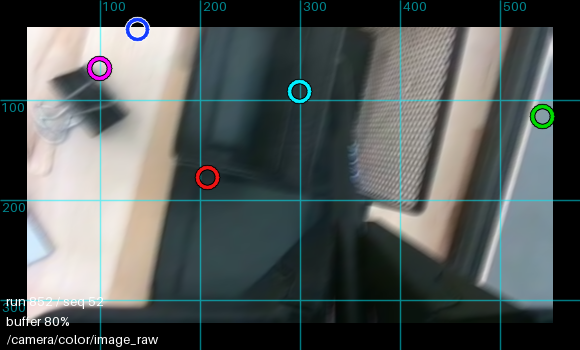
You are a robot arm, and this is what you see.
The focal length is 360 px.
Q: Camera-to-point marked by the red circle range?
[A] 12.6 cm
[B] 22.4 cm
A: [B]
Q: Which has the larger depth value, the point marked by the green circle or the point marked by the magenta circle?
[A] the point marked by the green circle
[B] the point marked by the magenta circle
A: [A]
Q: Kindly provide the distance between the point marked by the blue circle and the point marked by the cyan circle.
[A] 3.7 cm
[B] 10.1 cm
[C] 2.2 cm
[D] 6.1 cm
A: [B]
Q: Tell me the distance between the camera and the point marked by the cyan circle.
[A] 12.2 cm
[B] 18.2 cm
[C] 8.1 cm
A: [B]
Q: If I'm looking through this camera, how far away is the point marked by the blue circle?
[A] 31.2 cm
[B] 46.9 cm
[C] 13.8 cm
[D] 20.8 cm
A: [D]
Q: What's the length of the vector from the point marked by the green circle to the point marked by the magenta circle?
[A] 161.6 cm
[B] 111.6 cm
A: [A]
